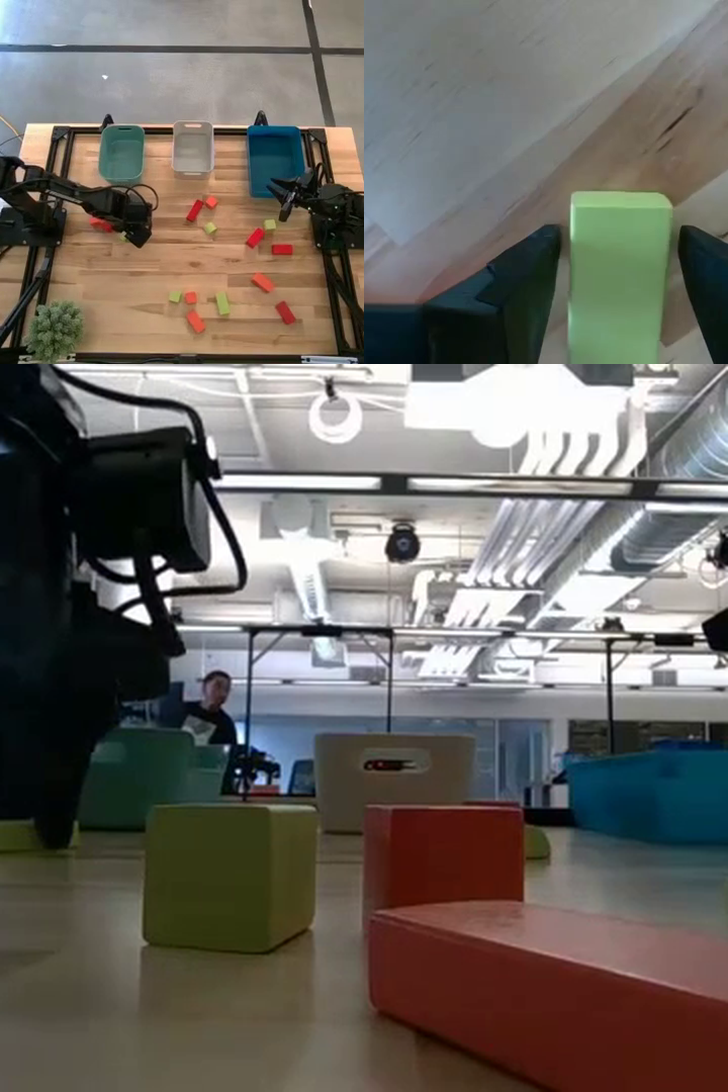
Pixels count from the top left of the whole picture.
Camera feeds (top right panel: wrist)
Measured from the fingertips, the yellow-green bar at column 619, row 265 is 1.8 centimeters away.
